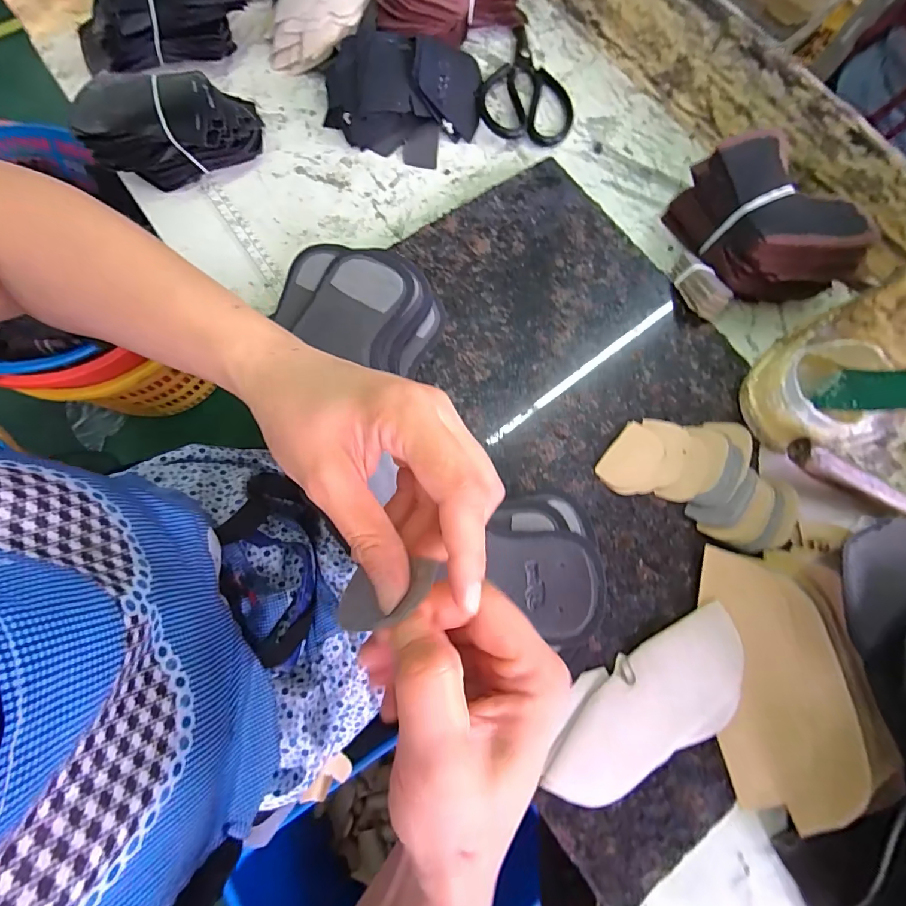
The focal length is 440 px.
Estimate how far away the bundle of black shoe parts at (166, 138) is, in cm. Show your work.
Edge pixels: (71, 129), (263, 124)
Physical span ≈ 18.4 cm
Span in pixels = sqrt((263 - 71)^2 + (129 - 124)^2) = 192 px
Depth = focal length * physical span / span in pixels = 440 * 18.4 / 192 = 42.2 cm
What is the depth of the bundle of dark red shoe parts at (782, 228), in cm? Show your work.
Edge pixels: (715, 149), (847, 281)
Physical span ≈ 17.1 cm
Span in pixels = sqrt((847 - 715)^2 + (281 - 149)^2) = 187 px
Depth = focal length * physical span / span in pixels = 440 * 17.1 / 187 = 40.2 cm
